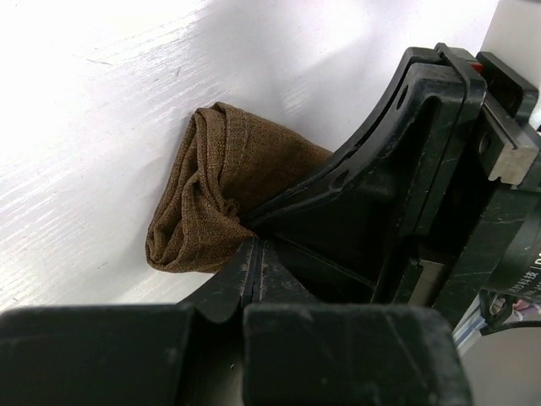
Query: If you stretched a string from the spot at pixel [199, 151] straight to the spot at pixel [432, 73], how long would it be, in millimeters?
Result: 95 mm.
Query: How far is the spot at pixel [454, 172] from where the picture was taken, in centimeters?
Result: 10.6 cm.
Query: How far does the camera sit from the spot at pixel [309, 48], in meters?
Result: 0.175 m.
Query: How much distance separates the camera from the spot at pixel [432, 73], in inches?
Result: 3.6 in.
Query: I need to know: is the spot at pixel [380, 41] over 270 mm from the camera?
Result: No.
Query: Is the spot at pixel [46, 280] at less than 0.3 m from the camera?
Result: Yes.
